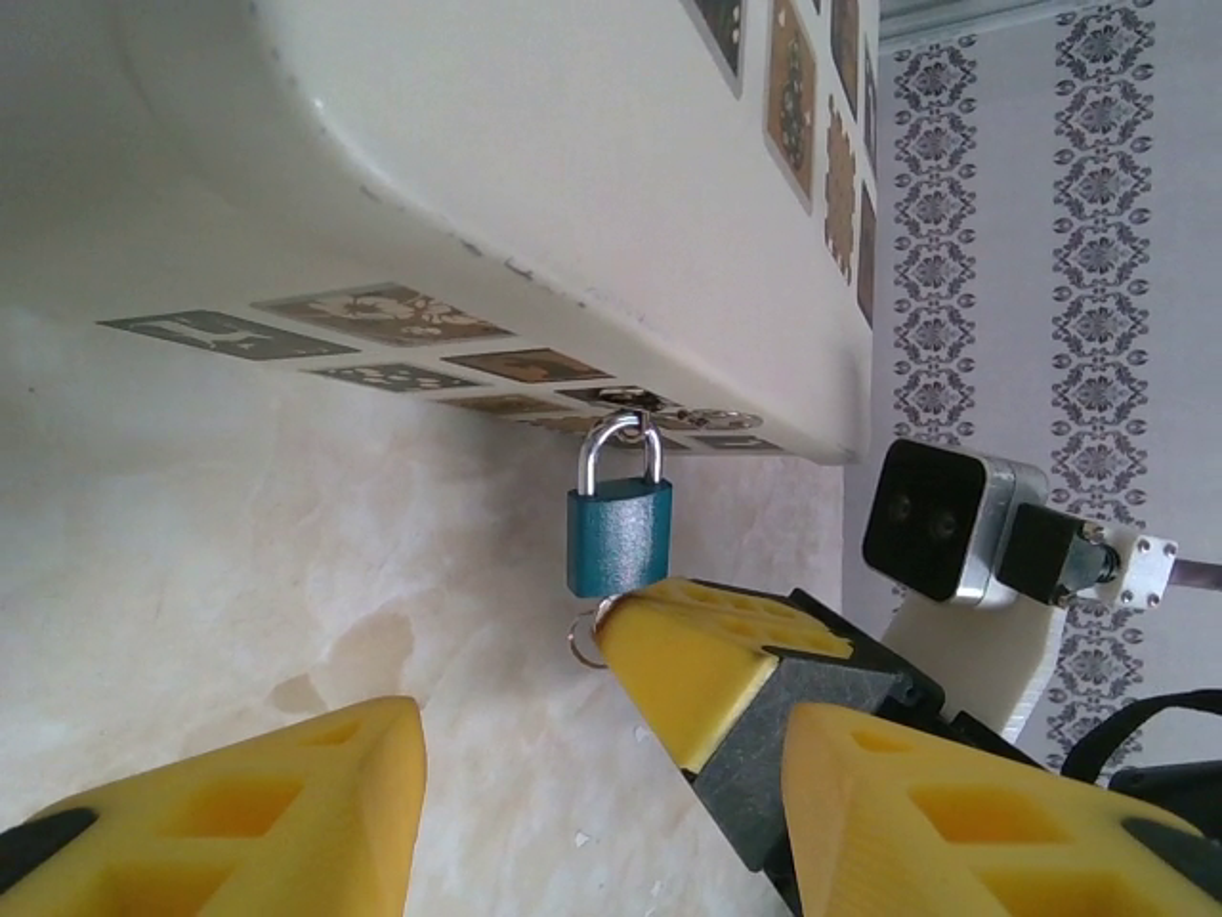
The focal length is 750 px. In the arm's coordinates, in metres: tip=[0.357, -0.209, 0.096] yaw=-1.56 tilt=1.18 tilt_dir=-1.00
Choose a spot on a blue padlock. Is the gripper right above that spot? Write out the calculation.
Blue padlock: pixel (617, 516)
Going straight down, the gripper lands at: (187, 672)
Offset right in the picture ≈ 0.065 m
Offset up in the picture ≈ 0.027 m
Picture right, in the arm's axes = (cos(yaw), sin(yaw)) = (cos(-1.56), sin(-1.56)) = (0.011, -1.000)
Picture up, in the arm's axes = (-sin(yaw), cos(yaw)) = (1.000, 0.011)
Move = offset right × picture right + offset up × picture up = 0.065 × (0.011, -1.000) + 0.027 × (1.000, 0.011) = (0.028, -0.065) m
New position = tip + move = (0.357, -0.209) + (0.028, -0.065) = (0.385, -0.274) m
Distance to move = √(0.028² + (-0.065)²) = 0.071 m
Lined up (within 0.02 m)? 0.071 ≥ 0.02, so no
